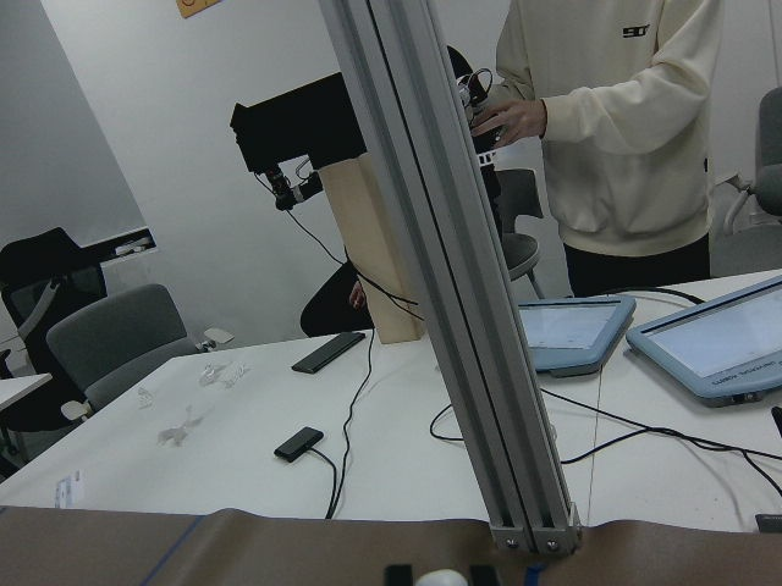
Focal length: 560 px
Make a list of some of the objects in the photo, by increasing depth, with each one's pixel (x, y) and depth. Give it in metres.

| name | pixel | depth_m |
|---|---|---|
| aluminum extrusion post | [392, 57] | 0.340 |
| blue framed tablet | [726, 349] | 0.767 |
| small black box | [306, 438] | 0.933 |
| blue framed tablet | [567, 336] | 0.945 |
| black monitor | [317, 120] | 1.066 |
| crumpled clear plastic | [146, 398] | 1.387 |
| crumpled clear plastic | [210, 374] | 1.394 |
| gray office chair | [108, 346] | 2.066 |

